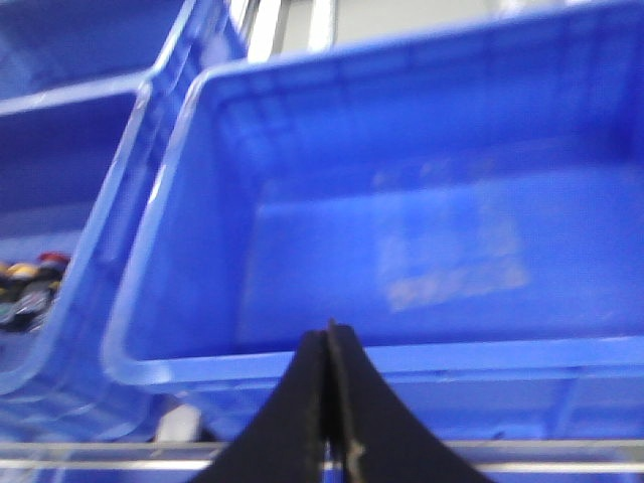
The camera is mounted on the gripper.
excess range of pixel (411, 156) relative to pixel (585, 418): 0.232 meters
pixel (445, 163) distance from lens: 0.541 meters
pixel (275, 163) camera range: 0.571 meters
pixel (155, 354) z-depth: 0.345 meters
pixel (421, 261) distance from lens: 0.479 meters
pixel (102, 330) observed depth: 0.372 meters
